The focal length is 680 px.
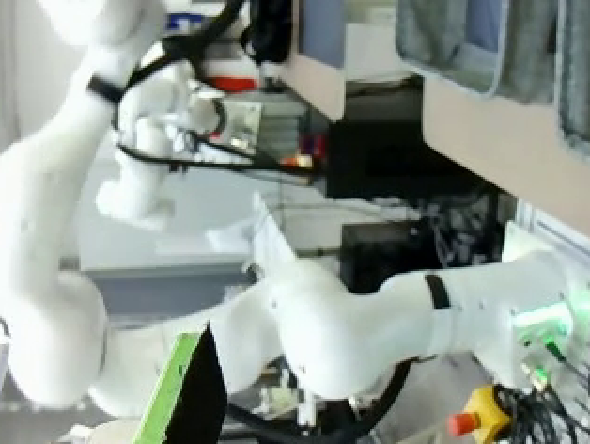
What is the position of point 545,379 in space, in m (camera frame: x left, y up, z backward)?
(-0.339, -0.220, -0.888)

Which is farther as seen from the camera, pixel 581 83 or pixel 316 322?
pixel 316 322

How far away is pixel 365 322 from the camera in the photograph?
0.834 meters

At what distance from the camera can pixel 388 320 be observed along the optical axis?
0.843 m

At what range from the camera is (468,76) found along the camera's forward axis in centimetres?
78.4

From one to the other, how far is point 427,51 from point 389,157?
3.627ft

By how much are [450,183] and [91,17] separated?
5.082ft

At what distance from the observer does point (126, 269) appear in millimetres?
5300

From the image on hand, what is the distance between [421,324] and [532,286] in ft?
0.558

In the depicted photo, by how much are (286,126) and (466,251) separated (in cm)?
96.9

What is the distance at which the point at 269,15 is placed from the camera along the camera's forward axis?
2347 mm

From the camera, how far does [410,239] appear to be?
9.518 ft

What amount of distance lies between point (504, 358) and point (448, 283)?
141 mm

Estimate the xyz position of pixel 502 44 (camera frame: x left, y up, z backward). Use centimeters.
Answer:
(-19.0, 16.2, -60.0)

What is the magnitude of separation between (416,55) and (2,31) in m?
5.176

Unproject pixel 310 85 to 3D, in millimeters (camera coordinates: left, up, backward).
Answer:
(-49, 437, -2192)

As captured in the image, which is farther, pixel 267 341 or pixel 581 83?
pixel 267 341

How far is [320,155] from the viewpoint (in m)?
1.961

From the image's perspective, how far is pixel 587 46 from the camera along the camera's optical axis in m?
0.518

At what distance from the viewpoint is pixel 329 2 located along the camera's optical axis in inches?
76.82
